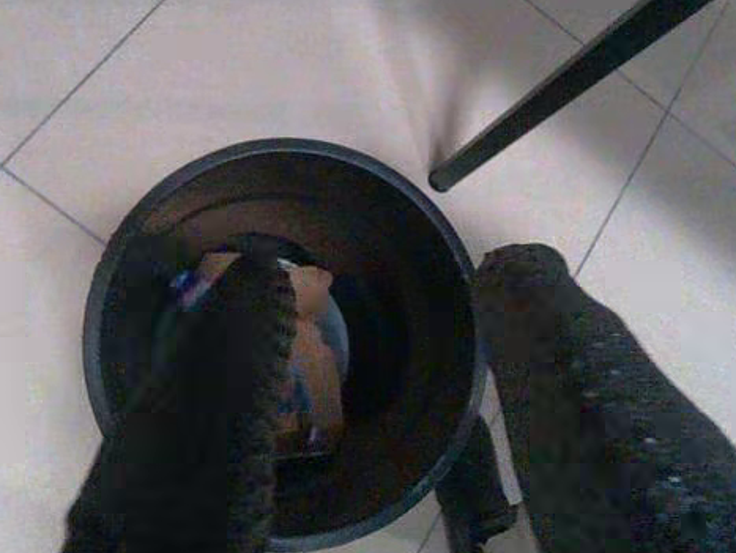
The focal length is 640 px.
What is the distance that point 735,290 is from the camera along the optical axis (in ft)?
2.728

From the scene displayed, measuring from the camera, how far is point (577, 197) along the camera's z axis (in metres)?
0.753

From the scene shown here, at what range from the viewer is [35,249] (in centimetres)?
58.8

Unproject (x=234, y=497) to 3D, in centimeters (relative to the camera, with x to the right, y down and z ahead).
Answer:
(-1.5, 2.4, 7.1)

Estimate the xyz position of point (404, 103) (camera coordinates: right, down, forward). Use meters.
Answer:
(0.038, -0.191, 0.701)

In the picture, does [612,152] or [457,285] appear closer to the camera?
[457,285]

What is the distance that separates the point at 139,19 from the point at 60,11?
0.078 metres

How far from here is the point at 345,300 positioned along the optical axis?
0.613 meters

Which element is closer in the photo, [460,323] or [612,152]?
[460,323]

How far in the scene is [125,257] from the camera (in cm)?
40.0

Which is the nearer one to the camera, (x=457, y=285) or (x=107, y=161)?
(x=457, y=285)

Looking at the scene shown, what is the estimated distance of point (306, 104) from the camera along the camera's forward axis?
0.680 metres

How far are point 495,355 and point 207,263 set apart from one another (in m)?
0.530

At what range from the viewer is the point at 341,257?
1.936 ft

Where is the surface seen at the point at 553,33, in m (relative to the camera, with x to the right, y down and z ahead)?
(0.221, -0.290, 0.764)

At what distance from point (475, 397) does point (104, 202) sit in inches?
16.42

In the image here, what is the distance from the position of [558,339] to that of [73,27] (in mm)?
690

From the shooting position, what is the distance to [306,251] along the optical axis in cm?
60.8

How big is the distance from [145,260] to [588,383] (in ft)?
1.394

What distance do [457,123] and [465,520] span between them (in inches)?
16.27

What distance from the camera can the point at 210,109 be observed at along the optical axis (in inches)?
25.89
